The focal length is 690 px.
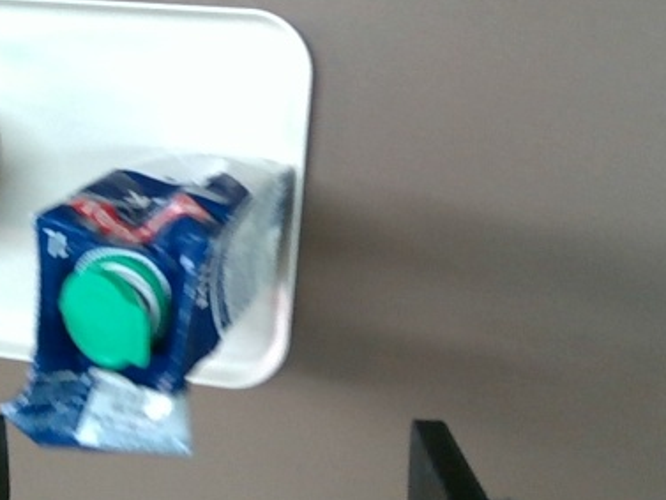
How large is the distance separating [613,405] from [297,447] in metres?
0.19

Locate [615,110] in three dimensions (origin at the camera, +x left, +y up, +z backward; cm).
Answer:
(-15.2, 7.6, -37.9)

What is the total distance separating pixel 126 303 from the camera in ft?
0.69

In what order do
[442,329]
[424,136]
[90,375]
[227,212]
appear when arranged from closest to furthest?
[90,375] → [227,212] → [424,136] → [442,329]

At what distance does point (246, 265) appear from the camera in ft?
1.01

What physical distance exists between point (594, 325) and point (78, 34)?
0.34 meters

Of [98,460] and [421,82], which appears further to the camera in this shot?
[98,460]

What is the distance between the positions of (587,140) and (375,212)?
12.1cm

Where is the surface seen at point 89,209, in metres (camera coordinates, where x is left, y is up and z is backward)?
(0.086, 0.014, -0.234)

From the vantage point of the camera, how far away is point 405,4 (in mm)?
367

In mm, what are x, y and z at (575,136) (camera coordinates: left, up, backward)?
(-131, 62, -384)

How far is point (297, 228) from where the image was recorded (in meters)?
0.39

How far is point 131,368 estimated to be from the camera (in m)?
0.22

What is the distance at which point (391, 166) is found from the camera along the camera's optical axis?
0.39 m

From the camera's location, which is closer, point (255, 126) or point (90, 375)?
point (90, 375)

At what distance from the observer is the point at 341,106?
1.256 feet

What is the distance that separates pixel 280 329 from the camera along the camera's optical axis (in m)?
0.41

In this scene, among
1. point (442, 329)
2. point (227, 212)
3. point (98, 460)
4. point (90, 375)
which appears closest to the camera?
point (90, 375)

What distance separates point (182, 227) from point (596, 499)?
33.3 centimetres

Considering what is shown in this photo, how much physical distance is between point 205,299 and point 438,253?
0.19m

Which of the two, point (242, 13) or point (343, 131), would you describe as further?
point (343, 131)

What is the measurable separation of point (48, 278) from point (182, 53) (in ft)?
0.64

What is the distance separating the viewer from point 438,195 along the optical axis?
1.295 ft
